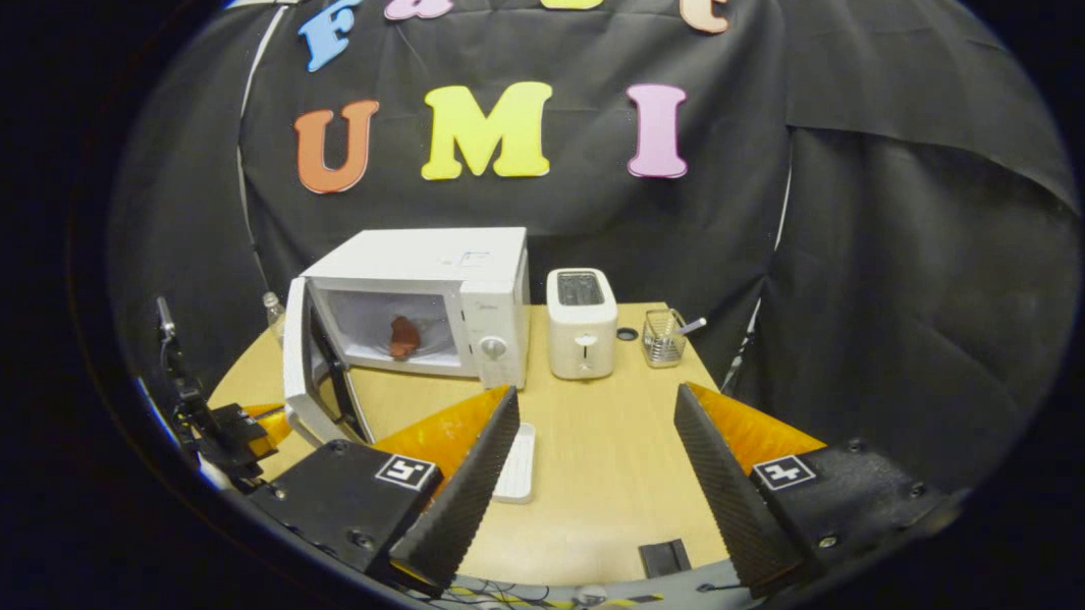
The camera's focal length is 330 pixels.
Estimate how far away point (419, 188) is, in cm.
83.6
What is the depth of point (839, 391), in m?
0.65
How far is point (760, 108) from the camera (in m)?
0.79
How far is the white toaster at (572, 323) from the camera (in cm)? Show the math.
Physical span ~ 12.1 cm
Endpoints: (549, 324), (616, 322)
Span in pixels = sqrt((616 - 549)**2 + (324 - 322)**2) = 67 px
Distance = focal length * physical span / span in pixels = 330 * 12.1 / 67 = 59.6 cm
